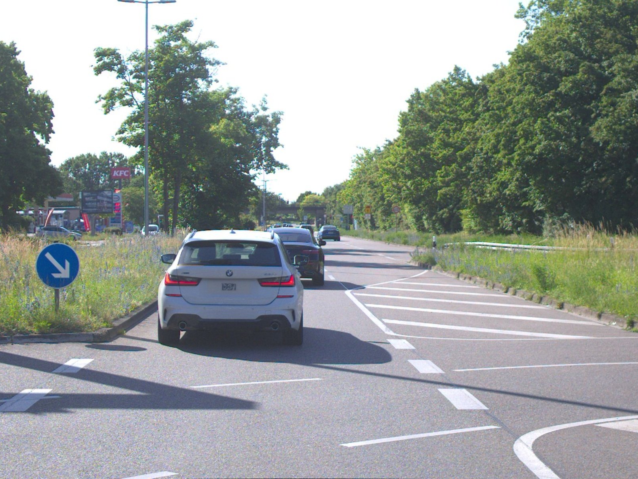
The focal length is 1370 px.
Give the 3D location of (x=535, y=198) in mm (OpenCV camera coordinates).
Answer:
(12358, -2347, 78186)

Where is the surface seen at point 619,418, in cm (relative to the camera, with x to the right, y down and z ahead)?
(239, 141, 1093)

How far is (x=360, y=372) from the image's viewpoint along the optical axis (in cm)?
1414

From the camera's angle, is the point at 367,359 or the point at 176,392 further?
the point at 367,359

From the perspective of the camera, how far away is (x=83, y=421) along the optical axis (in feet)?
34.1

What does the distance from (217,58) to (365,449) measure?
53206mm

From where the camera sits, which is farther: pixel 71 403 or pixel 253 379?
pixel 253 379

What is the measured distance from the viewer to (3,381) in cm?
1291

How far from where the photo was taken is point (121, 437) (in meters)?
9.68

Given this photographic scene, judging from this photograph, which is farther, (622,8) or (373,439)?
(622,8)

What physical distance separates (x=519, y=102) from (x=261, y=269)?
61551 mm

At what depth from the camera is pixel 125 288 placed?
22968mm

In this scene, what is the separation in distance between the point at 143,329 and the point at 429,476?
38.0 ft

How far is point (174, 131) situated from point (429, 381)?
5017 cm

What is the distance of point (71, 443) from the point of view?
30.7 ft

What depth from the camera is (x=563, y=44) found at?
73324 mm

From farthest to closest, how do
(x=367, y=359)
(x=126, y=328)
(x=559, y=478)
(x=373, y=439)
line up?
(x=126, y=328)
(x=367, y=359)
(x=373, y=439)
(x=559, y=478)

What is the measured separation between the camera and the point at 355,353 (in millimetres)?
16415

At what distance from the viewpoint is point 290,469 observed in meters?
8.42

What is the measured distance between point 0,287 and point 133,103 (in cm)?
4706

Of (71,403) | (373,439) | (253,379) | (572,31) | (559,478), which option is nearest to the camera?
(559,478)

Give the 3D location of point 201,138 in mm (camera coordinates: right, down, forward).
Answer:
(-5265, -4508, 61302)

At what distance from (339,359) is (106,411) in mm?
4938
